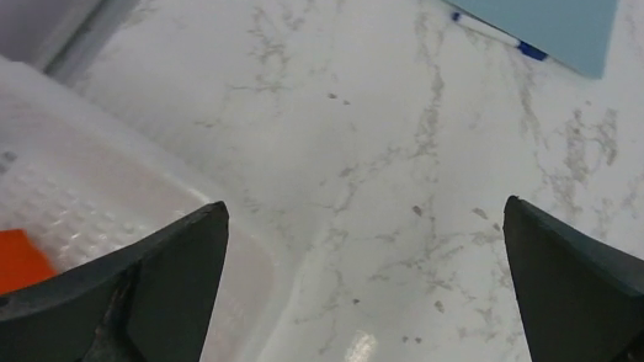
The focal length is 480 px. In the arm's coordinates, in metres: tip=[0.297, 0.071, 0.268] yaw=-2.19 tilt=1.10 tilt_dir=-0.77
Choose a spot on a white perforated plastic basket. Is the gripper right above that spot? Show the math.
White perforated plastic basket: pixel (59, 172)
Where the gripper would land: (278, 237)
Offset right in the image: about -0.160 m
Offset up in the image: about 0.044 m
Image right, in the arm's axes = (cos(yaw), sin(yaw)) = (cos(-2.19), sin(-2.19)) = (-0.580, -0.814)
Image up, in the arm's axes = (-sin(yaw), cos(yaw)) = (0.814, -0.580)
Move = offset right * image right + offset up * image up = -0.160 * (-0.580, -0.814) + 0.044 * (0.814, -0.580) = (0.129, 0.105) m
New position = tip + move = (0.297, 0.071) + (0.129, 0.105) = (0.426, 0.176) m
Distance to move = sqrt(0.129^2 + 0.105^2) = 0.166 m
Lined up (within 0.02 m)? 0.166 >= 0.02, so no
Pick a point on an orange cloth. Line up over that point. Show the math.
Orange cloth: pixel (5, 262)
Where the gripper would land: (278, 237)
Offset right in the image: about -0.175 m
Offset up in the image: about -0.019 m
Image right, in the arm's axes = (cos(yaw), sin(yaw)) = (cos(-2.19), sin(-2.19)) = (-0.580, -0.814)
Image up, in the arm's axes = (-sin(yaw), cos(yaw)) = (0.814, -0.580)
Move = offset right * image right + offset up * image up = -0.175 * (-0.580, -0.814) + (-0.019) * (0.814, -0.580) = (0.086, 0.153) m
New position = tip + move = (0.297, 0.071) + (0.086, 0.153) = (0.383, 0.224) m
Distance to move = sqrt(0.086^2 + 0.153^2) = 0.176 m
Lined up already (within 0.02 m)? 0.176 >= 0.02, so no
